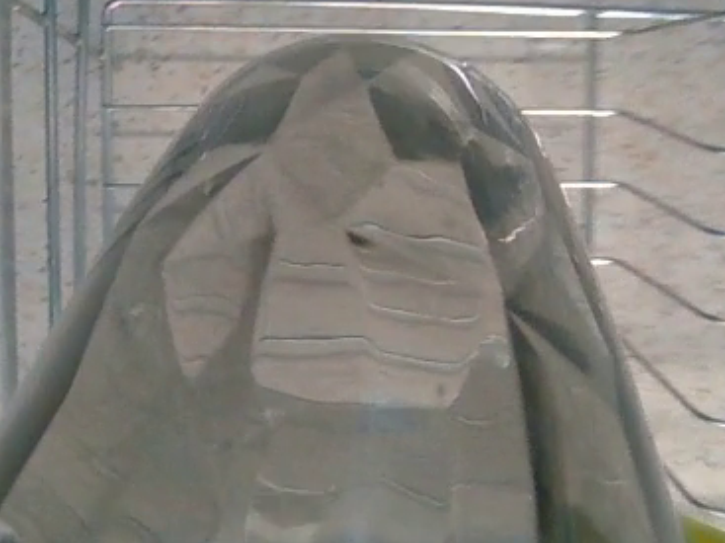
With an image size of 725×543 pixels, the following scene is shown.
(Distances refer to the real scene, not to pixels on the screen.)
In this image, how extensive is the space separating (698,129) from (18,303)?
308 millimetres

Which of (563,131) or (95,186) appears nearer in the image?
(95,186)

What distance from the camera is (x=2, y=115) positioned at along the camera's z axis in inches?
11.95

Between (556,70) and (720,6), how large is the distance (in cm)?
8.1

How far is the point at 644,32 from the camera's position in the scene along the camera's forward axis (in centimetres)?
35.1

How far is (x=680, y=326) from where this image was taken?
0.36 m

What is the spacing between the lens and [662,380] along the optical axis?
0.36 meters

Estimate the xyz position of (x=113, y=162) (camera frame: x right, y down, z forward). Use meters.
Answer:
(-0.104, -0.045, 0.313)

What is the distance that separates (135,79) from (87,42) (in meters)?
0.02

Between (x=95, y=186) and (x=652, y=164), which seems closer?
(x=95, y=186)

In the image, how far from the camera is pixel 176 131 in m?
0.32

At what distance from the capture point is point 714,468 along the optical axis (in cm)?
37.4

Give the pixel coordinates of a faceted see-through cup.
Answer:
(332, 397)

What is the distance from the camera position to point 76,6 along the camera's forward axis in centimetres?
30.6

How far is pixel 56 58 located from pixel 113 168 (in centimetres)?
5.1

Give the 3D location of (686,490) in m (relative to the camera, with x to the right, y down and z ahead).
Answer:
(0.150, 0.103, 0.372)

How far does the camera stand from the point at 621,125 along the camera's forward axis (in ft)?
1.16
